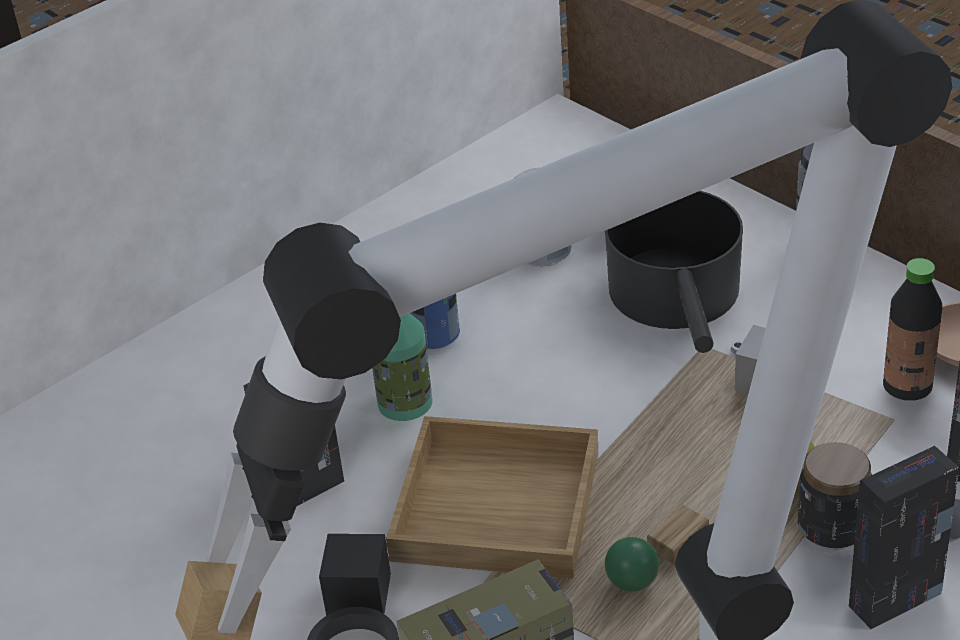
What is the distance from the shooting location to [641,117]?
100.52 inches

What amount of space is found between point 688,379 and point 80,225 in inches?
29.40

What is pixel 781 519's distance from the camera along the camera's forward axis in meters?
1.548

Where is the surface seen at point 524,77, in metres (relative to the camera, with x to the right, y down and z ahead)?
(0.064, -0.350, 2.533)

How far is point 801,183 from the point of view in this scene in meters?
2.183

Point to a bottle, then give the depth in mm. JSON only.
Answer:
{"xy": [913, 334], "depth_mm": 1970}

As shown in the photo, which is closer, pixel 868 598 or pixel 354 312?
pixel 354 312

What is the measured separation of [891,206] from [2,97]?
3.644 ft

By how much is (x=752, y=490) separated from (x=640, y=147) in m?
0.390

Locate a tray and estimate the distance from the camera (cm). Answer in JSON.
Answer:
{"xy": [494, 496], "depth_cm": 195.4}

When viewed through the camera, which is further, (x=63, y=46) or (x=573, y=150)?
(x=573, y=150)

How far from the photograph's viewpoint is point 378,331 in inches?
49.09

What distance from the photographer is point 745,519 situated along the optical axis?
154.1 cm

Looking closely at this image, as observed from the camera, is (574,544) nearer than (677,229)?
Yes

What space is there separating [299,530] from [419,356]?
0.245 m

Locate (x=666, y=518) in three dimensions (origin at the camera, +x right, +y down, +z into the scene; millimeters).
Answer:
(200, 213, 1884)

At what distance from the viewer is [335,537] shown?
184.4 centimetres

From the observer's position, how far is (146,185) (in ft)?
6.991

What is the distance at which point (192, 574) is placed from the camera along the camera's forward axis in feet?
4.575
